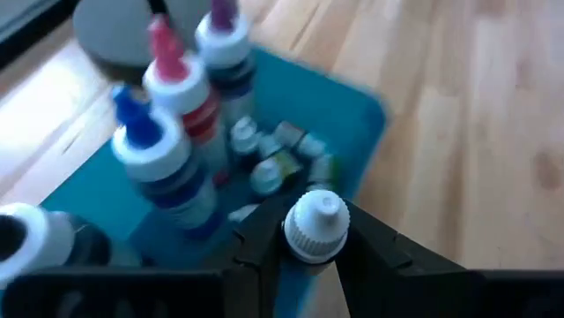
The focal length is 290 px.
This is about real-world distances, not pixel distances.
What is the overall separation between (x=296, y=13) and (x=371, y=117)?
0.20m

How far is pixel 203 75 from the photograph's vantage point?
13.6 centimetres

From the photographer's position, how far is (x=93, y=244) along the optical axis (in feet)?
0.38

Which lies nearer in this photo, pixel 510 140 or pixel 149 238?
pixel 149 238

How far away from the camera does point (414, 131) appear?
246mm

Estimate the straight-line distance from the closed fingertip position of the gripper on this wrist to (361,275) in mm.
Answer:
37

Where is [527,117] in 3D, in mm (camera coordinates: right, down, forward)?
(226, -41, 261)

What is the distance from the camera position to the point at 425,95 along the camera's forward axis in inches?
10.54

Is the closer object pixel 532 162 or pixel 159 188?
pixel 159 188

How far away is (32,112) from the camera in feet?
0.77

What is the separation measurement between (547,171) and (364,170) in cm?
18.7

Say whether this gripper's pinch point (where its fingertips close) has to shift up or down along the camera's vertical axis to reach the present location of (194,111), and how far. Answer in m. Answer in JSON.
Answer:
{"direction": "up", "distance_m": 0.043}

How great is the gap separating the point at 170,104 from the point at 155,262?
4.23 inches

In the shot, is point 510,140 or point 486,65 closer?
point 510,140

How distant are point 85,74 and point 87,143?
7.8 centimetres

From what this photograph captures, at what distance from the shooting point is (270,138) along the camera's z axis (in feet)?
0.71

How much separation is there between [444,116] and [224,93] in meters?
0.20

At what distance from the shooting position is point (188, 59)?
0.435 feet

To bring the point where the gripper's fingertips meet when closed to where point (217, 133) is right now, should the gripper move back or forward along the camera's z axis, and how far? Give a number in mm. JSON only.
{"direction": "forward", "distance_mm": 52}

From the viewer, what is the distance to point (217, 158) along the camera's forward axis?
0.18 m

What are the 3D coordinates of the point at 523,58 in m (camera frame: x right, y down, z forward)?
(0.257, -0.111, 0.304)

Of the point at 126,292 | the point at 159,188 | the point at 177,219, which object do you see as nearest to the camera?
the point at 126,292

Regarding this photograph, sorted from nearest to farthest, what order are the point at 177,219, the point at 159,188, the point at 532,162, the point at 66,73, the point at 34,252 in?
the point at 34,252 → the point at 159,188 → the point at 177,219 → the point at 532,162 → the point at 66,73

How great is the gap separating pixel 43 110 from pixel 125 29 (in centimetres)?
9.7

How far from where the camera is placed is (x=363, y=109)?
0.597 feet

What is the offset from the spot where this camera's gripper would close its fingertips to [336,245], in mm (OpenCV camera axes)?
(4, 4, -31)

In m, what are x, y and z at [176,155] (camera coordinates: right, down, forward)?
(-0.044, -0.002, 0.118)
